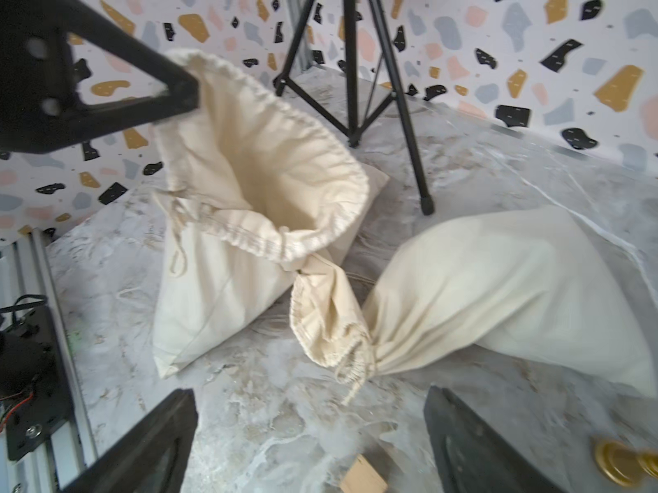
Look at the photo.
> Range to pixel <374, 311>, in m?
0.272
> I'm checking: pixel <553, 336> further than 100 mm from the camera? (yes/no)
Yes.
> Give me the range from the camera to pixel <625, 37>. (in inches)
14.5
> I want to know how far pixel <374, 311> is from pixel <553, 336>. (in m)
0.145
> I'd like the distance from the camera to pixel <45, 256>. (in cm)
47.6
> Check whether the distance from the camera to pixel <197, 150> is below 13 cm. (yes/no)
No.
